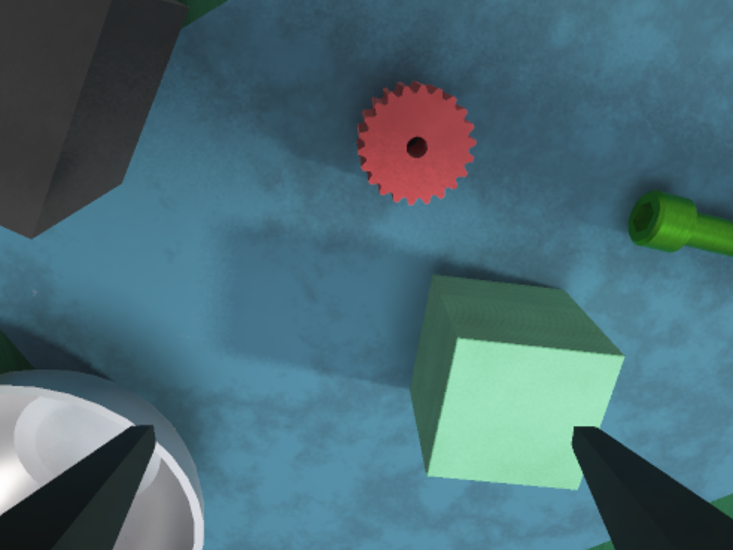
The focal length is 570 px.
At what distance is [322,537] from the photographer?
24.7cm

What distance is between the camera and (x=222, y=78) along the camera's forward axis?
0.177 meters

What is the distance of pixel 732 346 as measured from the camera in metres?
0.219

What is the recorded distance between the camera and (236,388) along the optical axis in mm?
218

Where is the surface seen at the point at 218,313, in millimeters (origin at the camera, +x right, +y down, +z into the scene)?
(-54, 14, 206)

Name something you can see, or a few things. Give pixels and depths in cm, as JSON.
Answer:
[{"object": "bowl", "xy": [21, 452], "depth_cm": 21.9}, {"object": "block", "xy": [508, 382], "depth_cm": 16.4}, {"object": "bolt", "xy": [721, 236], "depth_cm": 18.6}, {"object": "cube", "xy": [12, 67], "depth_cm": 11.8}, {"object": "gear", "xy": [426, 157], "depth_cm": 16.7}]

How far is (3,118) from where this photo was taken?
0.122 metres

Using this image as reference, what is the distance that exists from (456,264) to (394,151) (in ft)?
0.178

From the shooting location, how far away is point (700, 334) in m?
0.217

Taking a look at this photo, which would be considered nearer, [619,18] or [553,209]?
[619,18]

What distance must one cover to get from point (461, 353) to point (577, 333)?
39 mm

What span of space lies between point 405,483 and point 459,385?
0.093 metres

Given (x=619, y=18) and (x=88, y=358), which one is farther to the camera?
(x=88, y=358)

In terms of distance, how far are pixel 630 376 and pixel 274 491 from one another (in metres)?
0.150

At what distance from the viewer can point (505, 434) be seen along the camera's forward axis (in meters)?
0.171

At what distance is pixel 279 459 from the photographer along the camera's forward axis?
0.231 m

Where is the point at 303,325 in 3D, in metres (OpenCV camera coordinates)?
(-0.023, 0.019, 0.209)
